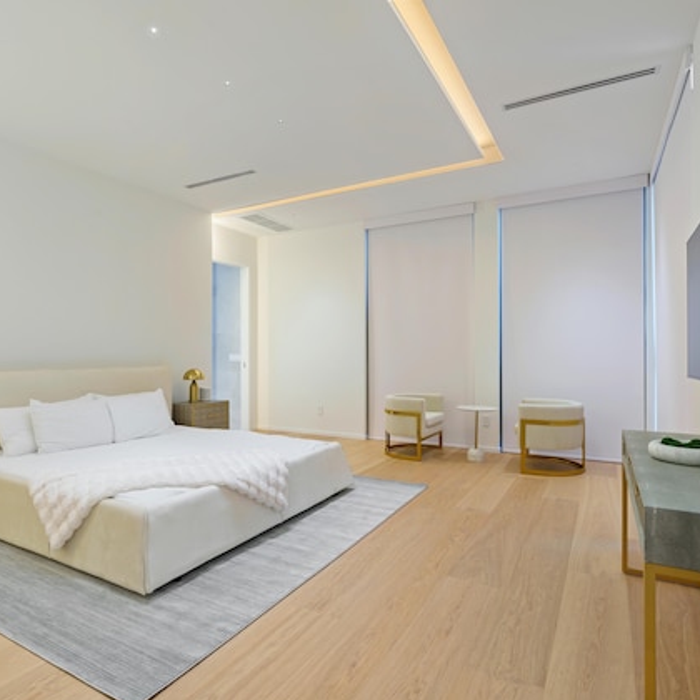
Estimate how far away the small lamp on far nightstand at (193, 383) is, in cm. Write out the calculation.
Opposite edges: (191, 367), (198, 402)
Actual size: about 37.3 cm
Apparent size = sqrt((198 - 191)^2 + (402 - 367)^2) = 36 px
Focal length: about 480 px
Distance from the camera = focal length * actual size / apparent size = 480 * 37.3 / 36 = 497.3 cm
